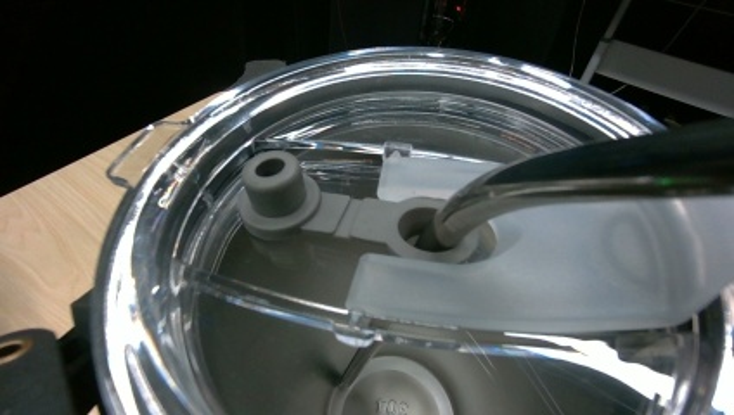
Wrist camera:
Query: Which is closer to the camera if you compare the surface at (87, 201) and the surface at (592, 33)?
Result: The surface at (87, 201) is closer.
Query: Find the depth of the surface at (45, 185). Use m.
Result: I'd estimate 0.47 m.
Query: Which is nearer to us in this shot, the surface at (603, 28) or the surface at (61, 270)?
Result: Going with the surface at (61, 270).
Query: How far is the surface at (592, 33) located from the surface at (45, 185) in m?
Result: That's roughly 2.04 m.
Query: Distance from the surface at (440, 40) to the surface at (679, 104) in m?
Result: The distance is about 1.23 m.
Query: How far does the camera sit from the surface at (440, 40) in m?
Result: Maybe 1.79 m.
